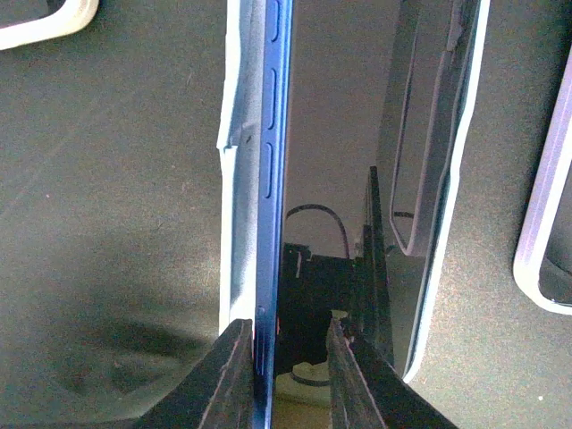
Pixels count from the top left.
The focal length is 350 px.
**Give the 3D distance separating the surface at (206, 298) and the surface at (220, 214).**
Approximately 0.036 m

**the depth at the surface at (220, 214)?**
Approximately 0.132 m

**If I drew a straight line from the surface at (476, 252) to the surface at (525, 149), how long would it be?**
Approximately 0.040 m

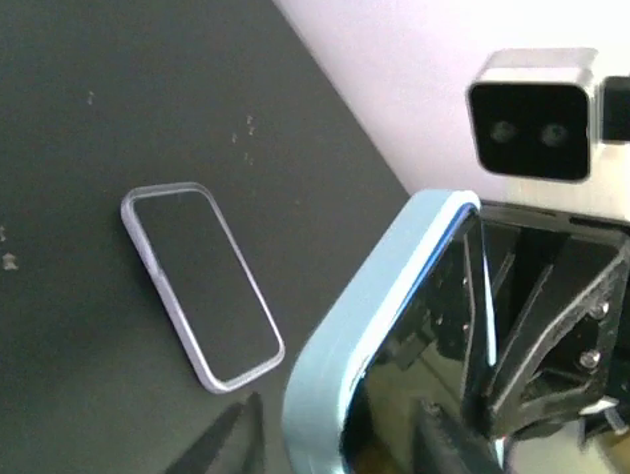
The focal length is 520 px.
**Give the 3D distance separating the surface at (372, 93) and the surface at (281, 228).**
Approximately 0.355 m

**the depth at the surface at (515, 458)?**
Approximately 0.571 m

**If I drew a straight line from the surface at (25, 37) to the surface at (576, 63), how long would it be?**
Approximately 0.371 m

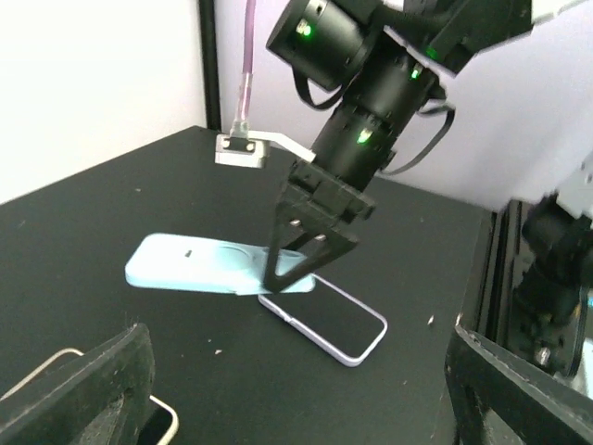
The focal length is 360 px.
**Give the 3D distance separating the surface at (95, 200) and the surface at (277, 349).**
Approximately 0.422 m

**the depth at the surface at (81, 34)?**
Approximately 0.617 m

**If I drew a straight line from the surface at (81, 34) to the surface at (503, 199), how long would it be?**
Approximately 0.835 m

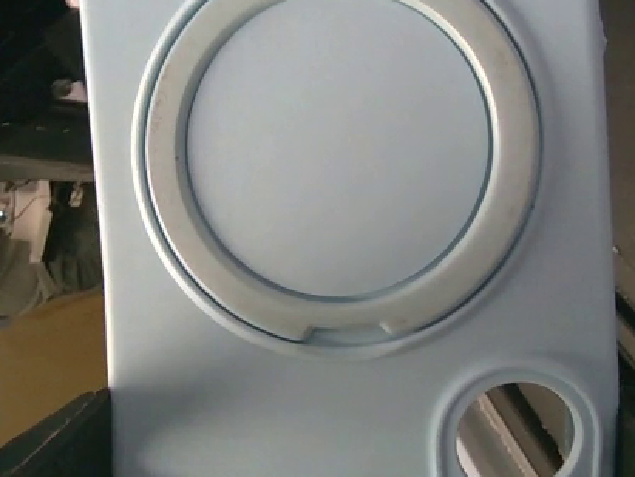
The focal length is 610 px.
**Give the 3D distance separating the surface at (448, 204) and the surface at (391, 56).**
Approximately 0.022 m

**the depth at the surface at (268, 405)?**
Approximately 0.086 m

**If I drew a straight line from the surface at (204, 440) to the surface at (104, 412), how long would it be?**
Approximately 0.015 m

